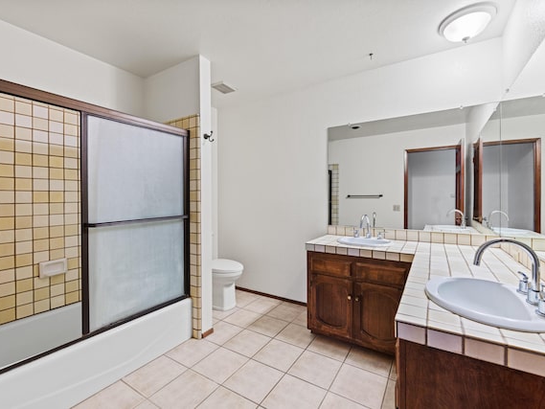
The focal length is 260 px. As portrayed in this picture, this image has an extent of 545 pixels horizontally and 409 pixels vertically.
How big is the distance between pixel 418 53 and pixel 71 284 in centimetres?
342

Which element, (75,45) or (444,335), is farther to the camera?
(75,45)

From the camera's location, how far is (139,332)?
1.90 metres

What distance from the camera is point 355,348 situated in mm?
2038

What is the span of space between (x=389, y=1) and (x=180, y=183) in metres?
1.96

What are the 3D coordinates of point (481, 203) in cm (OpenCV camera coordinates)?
(157, -1, 186)

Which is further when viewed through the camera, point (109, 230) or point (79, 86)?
point (79, 86)

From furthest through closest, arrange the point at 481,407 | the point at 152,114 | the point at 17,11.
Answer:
1. the point at 152,114
2. the point at 17,11
3. the point at 481,407

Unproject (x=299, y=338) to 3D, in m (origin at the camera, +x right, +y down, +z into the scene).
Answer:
(0.24, 1.16, 2.22)

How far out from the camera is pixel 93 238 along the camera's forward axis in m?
1.71

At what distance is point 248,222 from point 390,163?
1.80 meters

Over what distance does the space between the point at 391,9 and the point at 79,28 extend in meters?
2.17

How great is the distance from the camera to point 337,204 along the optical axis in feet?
8.68

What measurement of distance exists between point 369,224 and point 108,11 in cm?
254

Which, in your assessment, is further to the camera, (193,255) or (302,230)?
(302,230)

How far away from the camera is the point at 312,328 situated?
2172 millimetres

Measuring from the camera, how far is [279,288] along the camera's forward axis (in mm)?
3068

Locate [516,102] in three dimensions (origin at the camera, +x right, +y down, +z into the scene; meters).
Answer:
(1.52, -0.64, 1.53)

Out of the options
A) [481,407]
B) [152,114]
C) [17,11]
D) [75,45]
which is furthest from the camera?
[152,114]

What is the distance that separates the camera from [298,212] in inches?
114

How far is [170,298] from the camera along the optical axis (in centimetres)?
217

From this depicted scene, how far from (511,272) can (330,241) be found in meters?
1.23

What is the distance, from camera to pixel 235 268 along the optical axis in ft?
9.26
